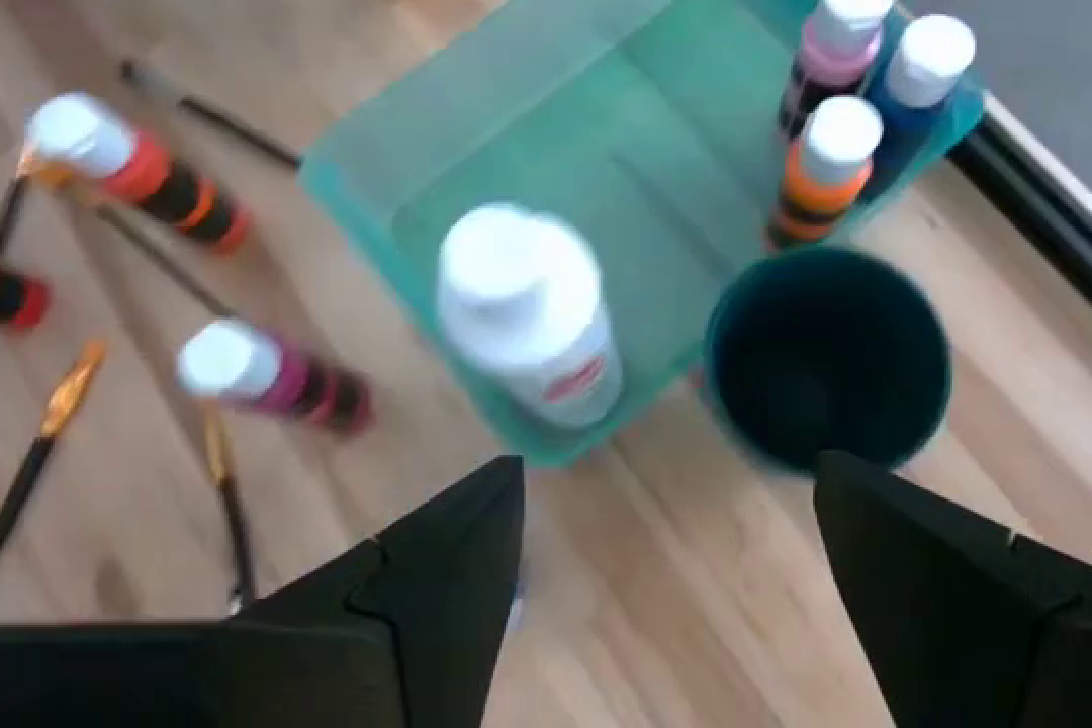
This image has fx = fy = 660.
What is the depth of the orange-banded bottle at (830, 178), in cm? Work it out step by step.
True size ≈ 3.1 cm
Edges: (787, 157), (858, 192)
Size in pixels = √((858 - 787)² + (192 - 157)²) = 79 px
Distance from the camera = focal length × true size / size in pixels = 660 × 3.1 / 79 = 25.9 cm
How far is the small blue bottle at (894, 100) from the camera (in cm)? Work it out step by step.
True size ≈ 3.2 cm
Edges: (870, 85), (936, 126)
Size in pixels = √((936 - 870)² + (126 - 85)²) = 78 px
Distance from the camera = focal length × true size / size in pixels = 660 × 3.2 / 78 = 27.1 cm
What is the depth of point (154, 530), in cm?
32.8
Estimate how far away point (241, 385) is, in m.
0.241
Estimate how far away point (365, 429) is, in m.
0.333
